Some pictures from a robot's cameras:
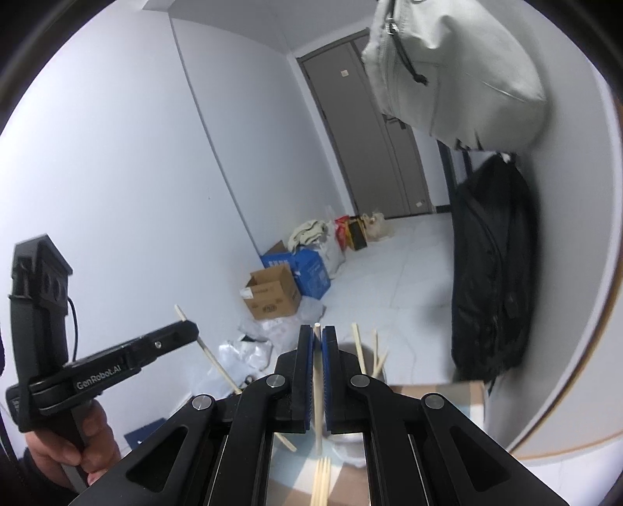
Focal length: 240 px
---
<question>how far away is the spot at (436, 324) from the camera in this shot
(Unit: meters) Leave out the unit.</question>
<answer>1.00</answer>
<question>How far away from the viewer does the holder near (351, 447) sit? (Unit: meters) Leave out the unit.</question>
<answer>0.24</answer>
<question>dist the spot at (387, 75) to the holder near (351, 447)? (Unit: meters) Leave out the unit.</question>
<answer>0.44</answer>
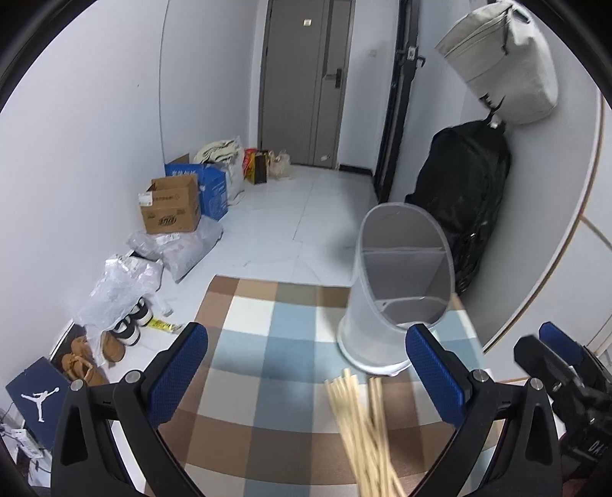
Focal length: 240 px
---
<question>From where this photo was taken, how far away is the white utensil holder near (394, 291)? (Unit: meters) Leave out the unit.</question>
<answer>0.25</answer>
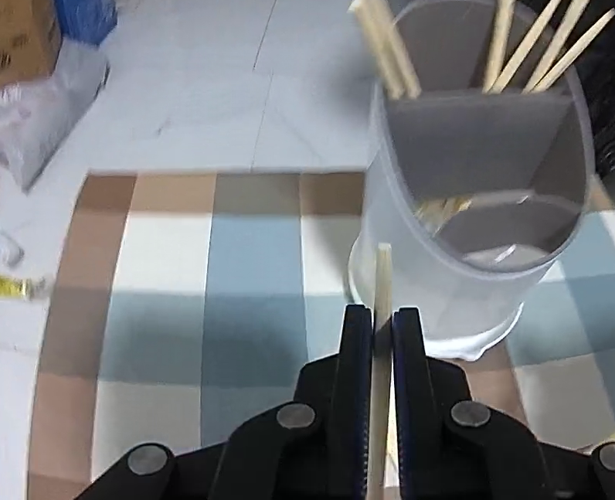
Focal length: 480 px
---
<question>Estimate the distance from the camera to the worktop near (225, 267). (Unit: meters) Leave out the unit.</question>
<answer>0.31</answer>
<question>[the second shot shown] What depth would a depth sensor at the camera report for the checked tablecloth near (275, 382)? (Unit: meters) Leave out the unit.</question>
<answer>0.25</answer>
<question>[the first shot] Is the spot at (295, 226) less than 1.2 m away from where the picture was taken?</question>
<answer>Nope.</answer>
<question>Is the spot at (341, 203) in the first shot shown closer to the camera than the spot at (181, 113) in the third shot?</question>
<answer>Nope.</answer>
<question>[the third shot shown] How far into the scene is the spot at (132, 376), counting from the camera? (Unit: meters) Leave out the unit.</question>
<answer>0.26</answer>
